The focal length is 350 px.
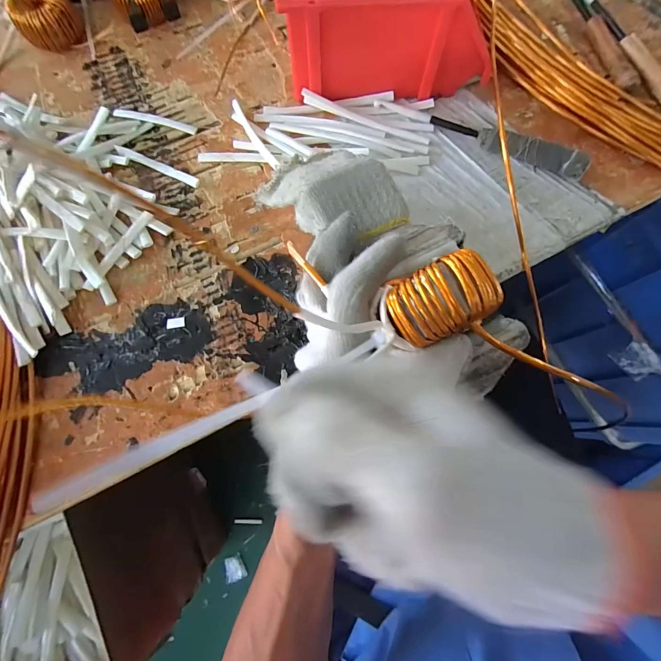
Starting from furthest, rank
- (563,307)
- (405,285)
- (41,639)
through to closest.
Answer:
(563,307), (41,639), (405,285)

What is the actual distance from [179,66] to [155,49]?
0.151ft

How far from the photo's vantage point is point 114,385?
1.164 feet

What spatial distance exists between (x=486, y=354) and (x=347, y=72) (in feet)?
1.23

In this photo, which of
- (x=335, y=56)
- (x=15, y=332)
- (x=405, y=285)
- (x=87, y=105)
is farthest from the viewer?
(x=87, y=105)

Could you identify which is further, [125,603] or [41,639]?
[41,639]

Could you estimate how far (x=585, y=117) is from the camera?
0.44 m

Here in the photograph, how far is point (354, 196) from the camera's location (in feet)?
0.91

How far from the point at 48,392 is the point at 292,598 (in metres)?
0.30

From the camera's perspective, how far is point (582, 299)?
2.519 ft

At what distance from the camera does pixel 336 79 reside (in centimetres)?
40.8

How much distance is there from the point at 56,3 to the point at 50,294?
38.3 cm

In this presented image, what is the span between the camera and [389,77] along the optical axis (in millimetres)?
413

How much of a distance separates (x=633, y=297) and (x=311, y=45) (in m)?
0.69

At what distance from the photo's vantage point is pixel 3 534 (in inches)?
12.49

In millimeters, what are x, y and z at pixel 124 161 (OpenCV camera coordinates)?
(-244, -202, 412)

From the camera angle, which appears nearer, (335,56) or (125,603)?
(335,56)

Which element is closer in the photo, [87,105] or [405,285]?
[405,285]

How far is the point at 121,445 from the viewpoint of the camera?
0.34m

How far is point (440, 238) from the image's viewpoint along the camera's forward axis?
25.4 cm

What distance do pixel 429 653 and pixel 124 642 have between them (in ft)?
1.50

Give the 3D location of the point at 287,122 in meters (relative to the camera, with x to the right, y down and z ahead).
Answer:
(-0.053, -0.257, 0.421)

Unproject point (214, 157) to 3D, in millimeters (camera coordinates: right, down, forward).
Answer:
(-141, -212, 420)
